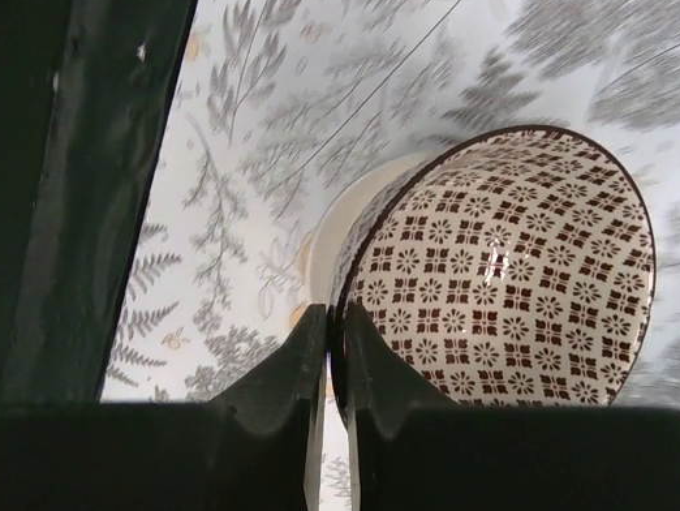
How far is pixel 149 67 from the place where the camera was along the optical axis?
276 mm

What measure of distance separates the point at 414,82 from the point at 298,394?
213 mm

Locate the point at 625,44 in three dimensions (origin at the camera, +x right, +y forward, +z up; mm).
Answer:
(136, 239, 100)

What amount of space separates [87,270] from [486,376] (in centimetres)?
24.9

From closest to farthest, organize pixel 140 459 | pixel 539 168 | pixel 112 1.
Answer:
1. pixel 140 459
2. pixel 539 168
3. pixel 112 1

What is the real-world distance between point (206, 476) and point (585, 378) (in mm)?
176

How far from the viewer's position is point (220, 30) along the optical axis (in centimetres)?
26.4

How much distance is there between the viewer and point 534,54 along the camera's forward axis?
24.6cm

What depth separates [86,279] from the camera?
0.319 meters

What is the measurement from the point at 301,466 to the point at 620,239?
151 mm

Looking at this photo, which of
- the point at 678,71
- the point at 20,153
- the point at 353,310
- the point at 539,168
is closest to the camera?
the point at 353,310

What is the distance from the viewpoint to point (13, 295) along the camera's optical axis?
12.97 inches

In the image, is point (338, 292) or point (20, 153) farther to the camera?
point (20, 153)

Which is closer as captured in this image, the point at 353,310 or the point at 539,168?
the point at 353,310

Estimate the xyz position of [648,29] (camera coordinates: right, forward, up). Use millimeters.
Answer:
(145, 236, 106)

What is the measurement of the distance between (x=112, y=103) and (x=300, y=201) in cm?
11.9

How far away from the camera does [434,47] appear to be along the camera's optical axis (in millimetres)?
252

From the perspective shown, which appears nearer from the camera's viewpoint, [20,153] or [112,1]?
[112,1]

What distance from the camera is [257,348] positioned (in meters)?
0.314

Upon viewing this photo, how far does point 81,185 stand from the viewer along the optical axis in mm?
301

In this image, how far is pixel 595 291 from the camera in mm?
178

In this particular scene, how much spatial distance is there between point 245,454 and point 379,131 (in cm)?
24.1

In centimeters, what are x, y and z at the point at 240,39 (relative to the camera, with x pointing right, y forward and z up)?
(-5.2, 26.4, 11.2)
